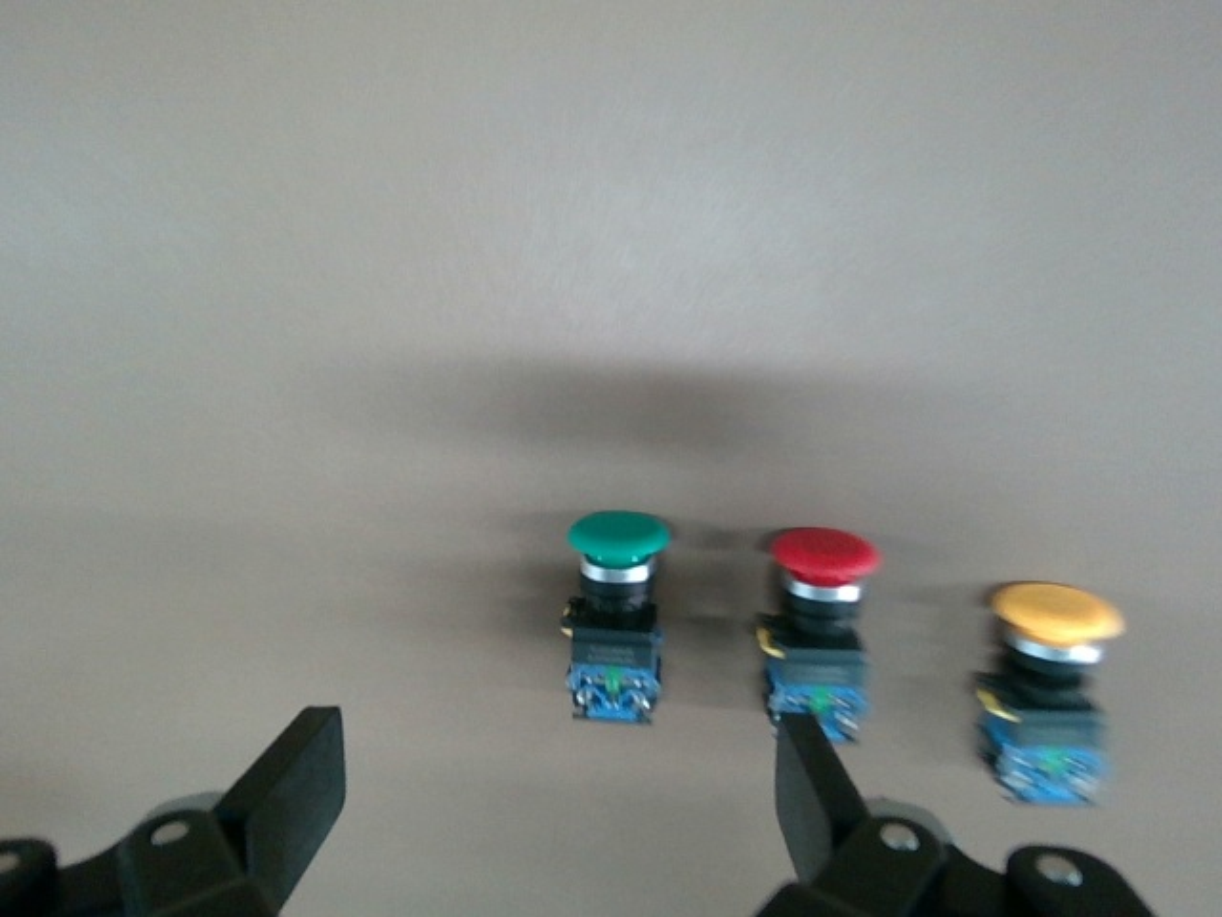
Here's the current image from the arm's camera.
**If every pixel's y is replaced by the image height minus y, which side of the green-capped button at [617, 539] does the red-capped button at [816, 554] land on, right or left?**
right

**If the green-capped button at [617, 539] and the red-capped button at [816, 554] swapped places, would the green-capped button at [617, 539] end up farther right in the picture?**
yes

